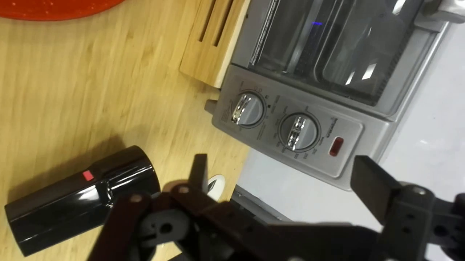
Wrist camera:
<question>Estimate the camera's range to the red light.</question>
<answer>~27.1 cm.</answer>
<question>Before I do anything, I need to know how wide the black cup is.</question>
<answer>~6.1 cm.</answer>
<question>How far away from the viewer does the black cup sit?</question>
<answer>~27.1 cm.</answer>
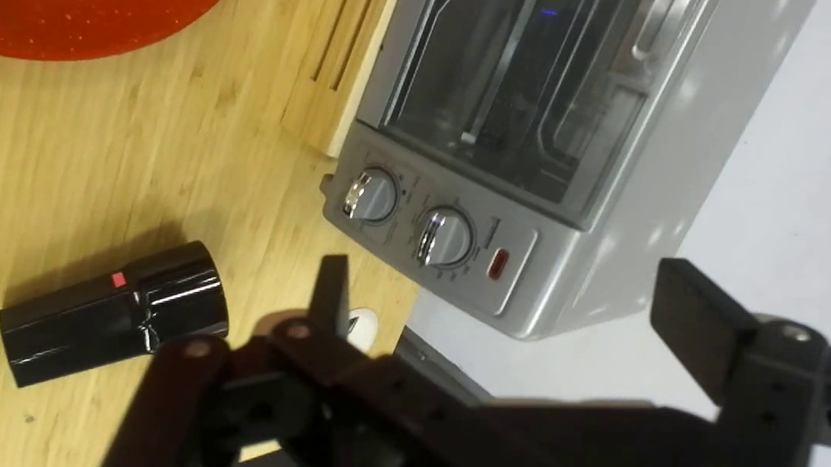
<question>Estimate the camera's range to the black cup.</question>
<answer>~37.7 cm.</answer>
